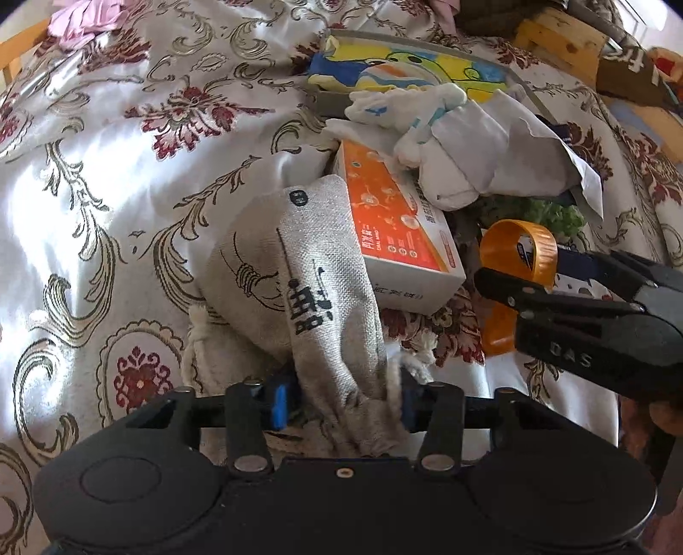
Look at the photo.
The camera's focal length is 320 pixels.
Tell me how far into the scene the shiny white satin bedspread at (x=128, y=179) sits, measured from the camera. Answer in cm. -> 18.9 centimetres
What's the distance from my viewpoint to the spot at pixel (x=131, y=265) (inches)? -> 6.8 inches
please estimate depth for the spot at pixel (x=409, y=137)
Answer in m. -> 0.220 metres
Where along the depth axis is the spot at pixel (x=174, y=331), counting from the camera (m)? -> 0.155 metres
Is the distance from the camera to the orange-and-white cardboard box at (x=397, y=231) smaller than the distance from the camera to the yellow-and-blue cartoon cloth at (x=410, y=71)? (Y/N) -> Y
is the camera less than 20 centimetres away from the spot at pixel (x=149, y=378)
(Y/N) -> Y
